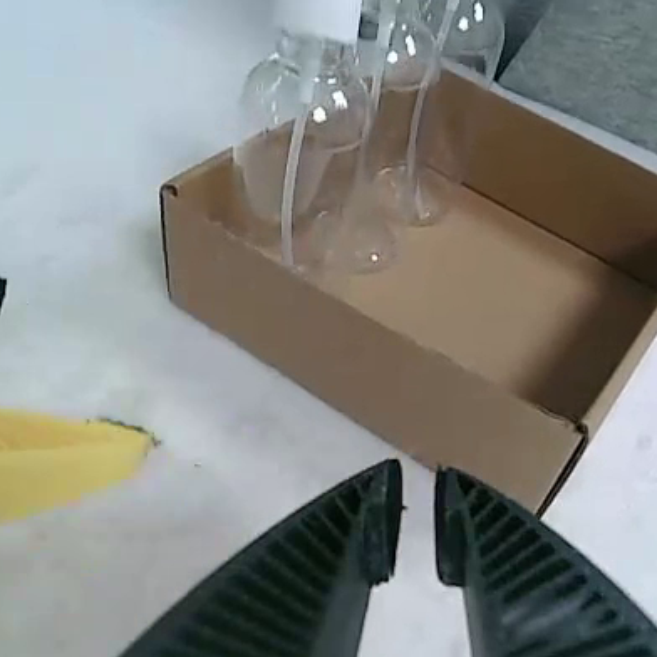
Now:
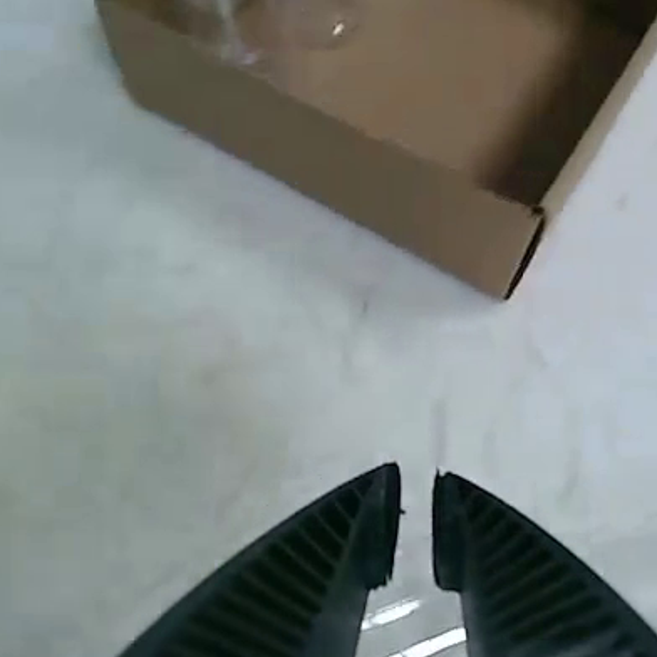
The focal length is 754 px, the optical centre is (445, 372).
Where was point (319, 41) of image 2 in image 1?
[359, 265]
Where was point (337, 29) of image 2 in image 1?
[373, 259]
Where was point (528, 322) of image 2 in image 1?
hidden
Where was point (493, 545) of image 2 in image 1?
on the gripper
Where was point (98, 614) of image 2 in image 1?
out of view
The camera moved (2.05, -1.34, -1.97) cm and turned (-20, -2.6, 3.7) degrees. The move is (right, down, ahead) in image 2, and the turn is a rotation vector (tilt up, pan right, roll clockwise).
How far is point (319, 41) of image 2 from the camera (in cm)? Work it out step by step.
In image 1: (359, 265)
Lens distortion: small
Corrected for the turn = (359, 265) rotated by (20, 2.6, -3.7) degrees = (369, -23)
Disparity in y = -23 - 41 = -64 px
Pixels from centre = -23 - 372 = -395 px
Depth = (focal length · move down - pixels from centre · move ahead) / disparity = (754 · (-1.34) - (-395) · (-1.97)) / (-64) = (-1010.36 - 778.15) / (-64) = -1788.51 / (-64) = 27.9 cm
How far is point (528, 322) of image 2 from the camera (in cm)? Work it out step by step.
In image 1: hidden, so can't triangulate
Depth ≈ 24.9 cm
